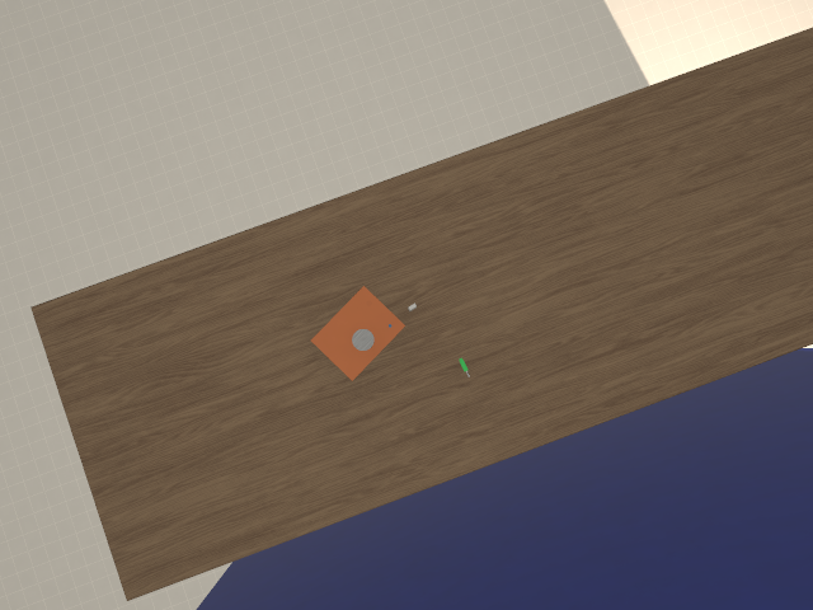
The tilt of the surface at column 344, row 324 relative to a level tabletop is 0°.
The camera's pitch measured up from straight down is 4°.
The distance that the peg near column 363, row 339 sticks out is 9 millimetres.
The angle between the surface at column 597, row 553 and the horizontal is 90°.
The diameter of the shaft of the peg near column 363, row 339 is 45 millimetres.
